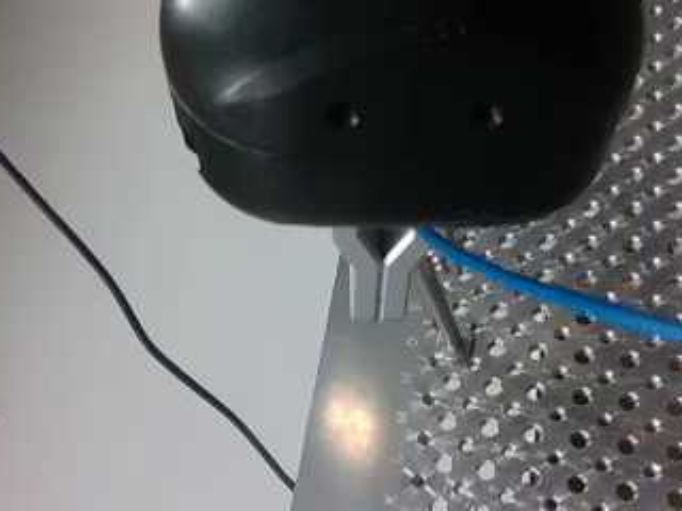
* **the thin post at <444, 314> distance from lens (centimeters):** 28.4
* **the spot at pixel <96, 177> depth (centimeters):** 131.2
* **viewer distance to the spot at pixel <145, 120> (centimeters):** 134.2
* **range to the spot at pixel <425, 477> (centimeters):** 31.0
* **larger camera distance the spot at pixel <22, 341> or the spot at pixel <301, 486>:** spot at pixel <22, 341>
